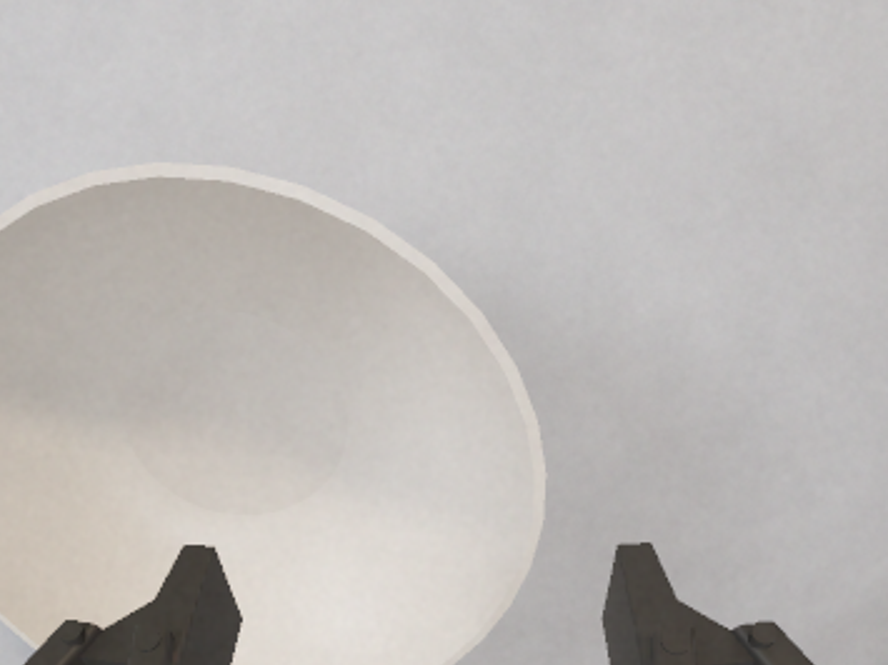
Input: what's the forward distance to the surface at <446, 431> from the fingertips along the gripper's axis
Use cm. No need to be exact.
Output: 8 cm.
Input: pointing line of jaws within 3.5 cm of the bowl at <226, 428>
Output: No.
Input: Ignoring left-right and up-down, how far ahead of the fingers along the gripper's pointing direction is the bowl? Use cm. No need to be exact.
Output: 9 cm.
